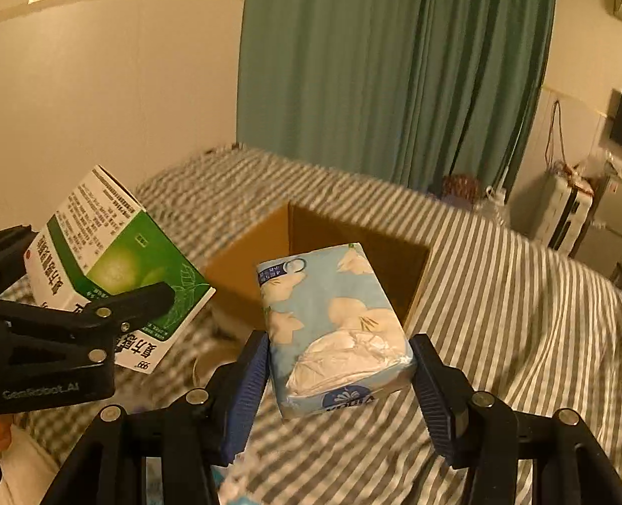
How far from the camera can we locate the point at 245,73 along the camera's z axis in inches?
32.61

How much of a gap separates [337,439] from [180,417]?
26.9 centimetres

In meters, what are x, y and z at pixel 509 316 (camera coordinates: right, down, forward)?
(0.301, 0.098, 0.393)

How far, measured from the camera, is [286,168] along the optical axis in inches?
31.09

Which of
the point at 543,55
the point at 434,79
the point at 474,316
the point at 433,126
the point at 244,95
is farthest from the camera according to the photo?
the point at 433,126

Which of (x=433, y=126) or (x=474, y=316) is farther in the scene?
(x=433, y=126)

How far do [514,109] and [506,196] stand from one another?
0.645m

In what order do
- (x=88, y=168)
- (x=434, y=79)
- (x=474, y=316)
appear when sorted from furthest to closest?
(x=434, y=79) → (x=88, y=168) → (x=474, y=316)

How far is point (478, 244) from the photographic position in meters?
0.526

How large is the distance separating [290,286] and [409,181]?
242.0 cm

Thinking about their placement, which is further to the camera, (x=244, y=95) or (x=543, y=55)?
(x=543, y=55)

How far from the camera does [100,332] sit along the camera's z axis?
0.103 m

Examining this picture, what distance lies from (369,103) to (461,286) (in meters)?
1.456

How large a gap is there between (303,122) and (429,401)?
4.200 ft

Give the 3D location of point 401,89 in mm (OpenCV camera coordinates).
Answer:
(606, -1153, 1878)

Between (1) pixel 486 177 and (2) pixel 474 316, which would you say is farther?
(1) pixel 486 177

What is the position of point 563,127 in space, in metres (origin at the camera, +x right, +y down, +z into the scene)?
(1.626, -0.846, 1.388)

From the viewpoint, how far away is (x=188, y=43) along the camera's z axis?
1.983ft

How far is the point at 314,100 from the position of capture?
120.3 centimetres

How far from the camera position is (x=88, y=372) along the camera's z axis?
82mm

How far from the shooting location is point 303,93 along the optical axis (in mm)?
1132

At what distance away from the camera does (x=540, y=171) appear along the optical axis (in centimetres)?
162.1

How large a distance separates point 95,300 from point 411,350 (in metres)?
0.137
